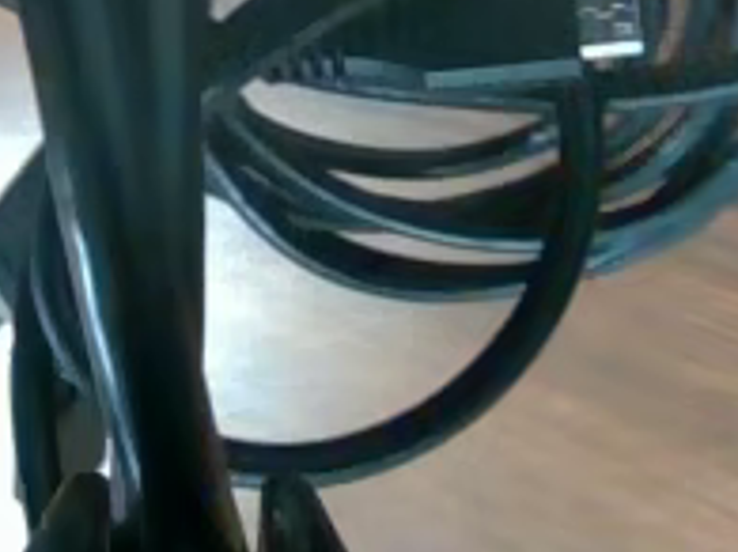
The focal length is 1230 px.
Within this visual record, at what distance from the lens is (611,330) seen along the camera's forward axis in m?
0.31

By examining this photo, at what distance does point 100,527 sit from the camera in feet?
0.28

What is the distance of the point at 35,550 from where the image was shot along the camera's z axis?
0.08 m

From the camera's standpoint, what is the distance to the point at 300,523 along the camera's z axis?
0.282ft

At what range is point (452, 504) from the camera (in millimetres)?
351

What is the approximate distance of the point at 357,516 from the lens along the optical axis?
1.211 ft

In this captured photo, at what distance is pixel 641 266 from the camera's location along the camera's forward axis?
0.986 feet

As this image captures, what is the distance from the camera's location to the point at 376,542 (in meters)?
0.37
